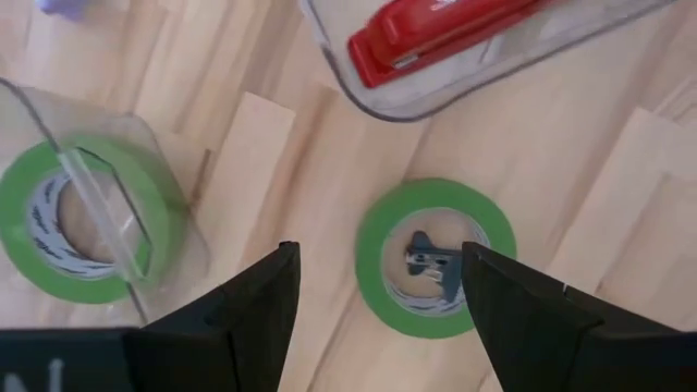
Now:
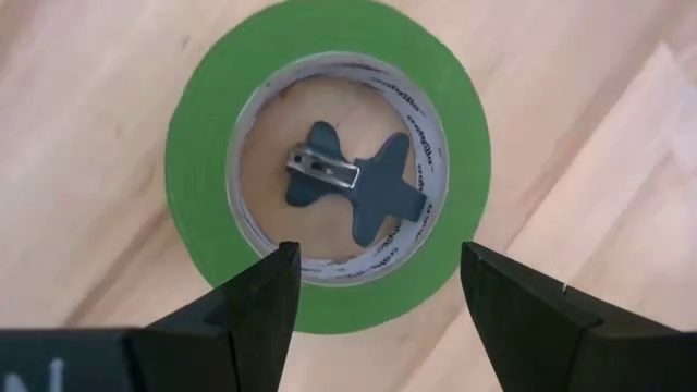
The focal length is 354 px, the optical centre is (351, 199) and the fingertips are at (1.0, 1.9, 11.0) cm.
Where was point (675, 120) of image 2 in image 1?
[664, 155]
